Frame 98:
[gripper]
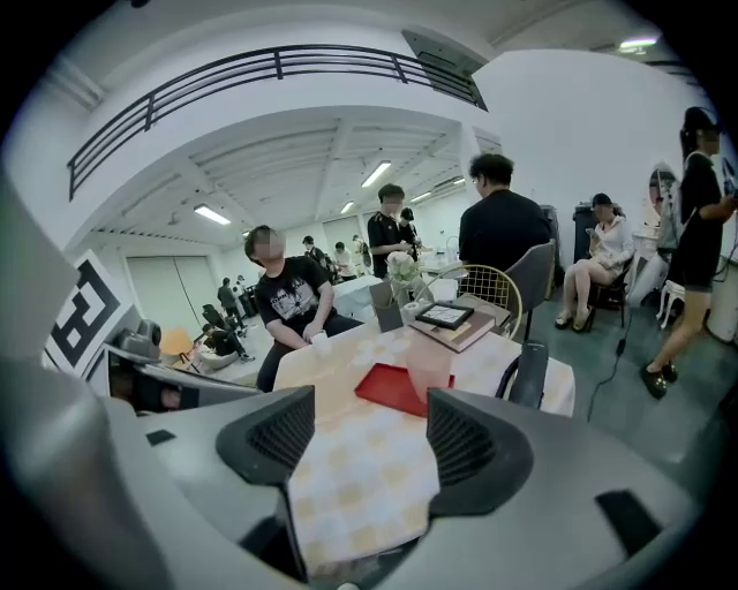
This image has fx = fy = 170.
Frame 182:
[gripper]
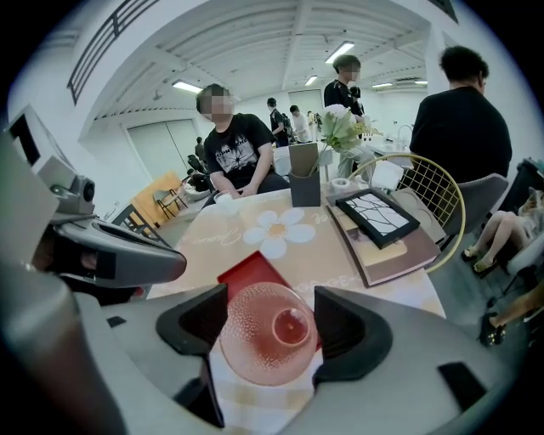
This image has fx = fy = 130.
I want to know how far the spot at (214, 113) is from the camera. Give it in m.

0.58

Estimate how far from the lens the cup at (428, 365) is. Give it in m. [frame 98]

0.27

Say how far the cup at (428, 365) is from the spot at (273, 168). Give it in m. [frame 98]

3.28

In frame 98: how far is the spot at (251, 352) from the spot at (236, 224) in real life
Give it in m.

3.20

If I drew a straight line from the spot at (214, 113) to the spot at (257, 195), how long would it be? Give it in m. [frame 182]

0.61

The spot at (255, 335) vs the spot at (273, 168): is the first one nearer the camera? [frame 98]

no

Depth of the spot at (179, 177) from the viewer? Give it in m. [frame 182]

3.37

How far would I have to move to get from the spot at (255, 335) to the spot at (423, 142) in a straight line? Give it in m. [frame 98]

5.32

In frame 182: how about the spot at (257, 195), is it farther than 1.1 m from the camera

no

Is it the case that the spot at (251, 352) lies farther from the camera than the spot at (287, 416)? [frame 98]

yes

